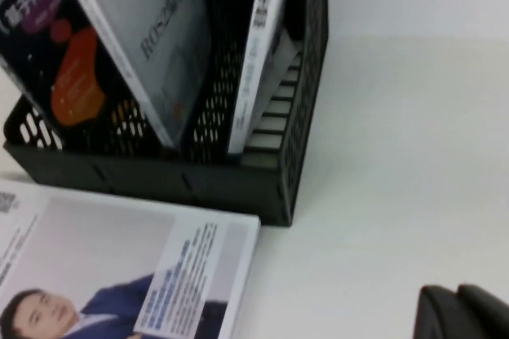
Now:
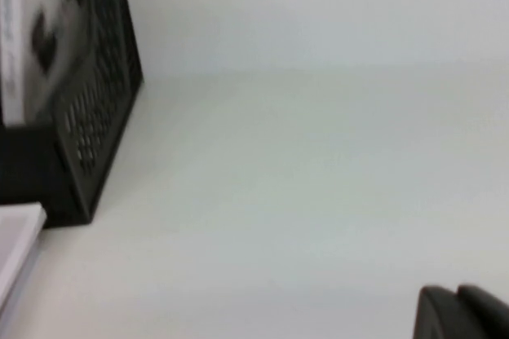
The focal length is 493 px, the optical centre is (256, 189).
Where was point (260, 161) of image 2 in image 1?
[445, 173]
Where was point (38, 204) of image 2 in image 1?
[257, 217]
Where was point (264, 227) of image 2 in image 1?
[444, 258]
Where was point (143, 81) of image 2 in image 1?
[328, 39]
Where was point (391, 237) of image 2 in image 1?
out of view
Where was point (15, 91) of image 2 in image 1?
[244, 125]
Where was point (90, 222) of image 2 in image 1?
[290, 225]
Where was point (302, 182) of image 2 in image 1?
[485, 207]
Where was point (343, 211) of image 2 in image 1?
out of view
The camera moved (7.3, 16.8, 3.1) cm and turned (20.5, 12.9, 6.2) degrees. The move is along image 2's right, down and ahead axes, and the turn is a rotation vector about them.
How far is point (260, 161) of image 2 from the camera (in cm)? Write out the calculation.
Same point in image 1: (445, 173)
Lens distortion: small
Corrected for the turn = (445, 173) rotated by (-20.5, -12.9, -6.2) degrees = (338, 337)
Shift in y = 337 - 161 = 176 px
Pixels from centre = 337 - 189 = 148 px
Depth = (focal length * move down - pixels from centre * move ahead) / shift = (493 * 16.8 - 148 * 3.1) / 176 = (8282.4 - 458.8) / 176 = 7823.6 / 176 = 44.5 cm
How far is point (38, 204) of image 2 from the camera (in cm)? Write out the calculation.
Same point in image 1: (257, 217)
Lens distortion: small
Corrected for the turn = (257, 217) rotated by (-20.5, -12.9, -6.2) degrees = (152, 416)
Shift in y = 416 - 204 = 212 px
Pixels from centre = 416 - 189 = 227 px
Depth = (focal length * move down - pixels from centre * move ahead) / shift = (493 * 16.8 - 227 * 3.1) / 212 = (8282.4 - 703.7) / 212 = 7578.7 / 212 = 35.7 cm
